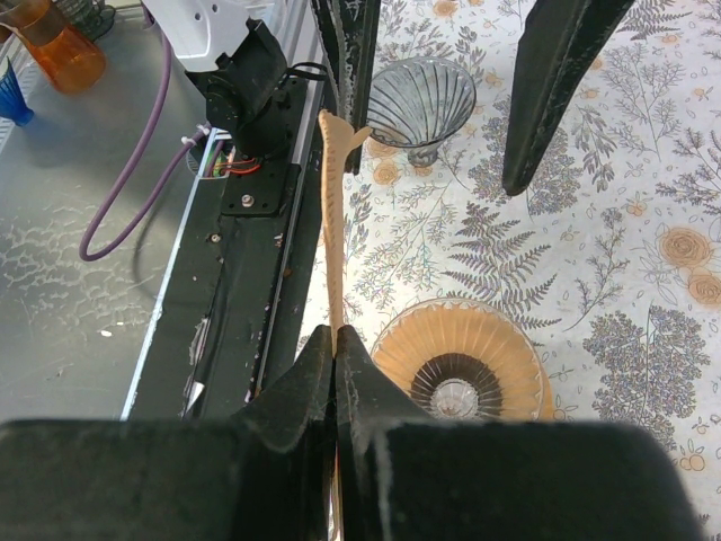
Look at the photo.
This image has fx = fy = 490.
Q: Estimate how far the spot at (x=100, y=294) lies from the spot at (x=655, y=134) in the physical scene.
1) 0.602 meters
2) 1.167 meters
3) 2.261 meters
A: 1) 0.602 meters
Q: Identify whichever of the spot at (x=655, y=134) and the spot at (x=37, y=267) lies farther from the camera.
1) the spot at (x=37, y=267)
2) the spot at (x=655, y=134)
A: 1) the spot at (x=37, y=267)
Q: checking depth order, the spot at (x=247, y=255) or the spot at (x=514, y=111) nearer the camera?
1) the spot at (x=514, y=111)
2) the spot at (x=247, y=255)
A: 1) the spot at (x=514, y=111)
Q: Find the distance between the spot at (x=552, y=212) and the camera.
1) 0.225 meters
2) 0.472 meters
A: 2) 0.472 meters
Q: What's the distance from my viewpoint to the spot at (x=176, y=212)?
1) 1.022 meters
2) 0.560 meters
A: 2) 0.560 meters
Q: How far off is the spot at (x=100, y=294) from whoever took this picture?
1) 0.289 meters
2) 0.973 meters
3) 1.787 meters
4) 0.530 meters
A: 4) 0.530 meters
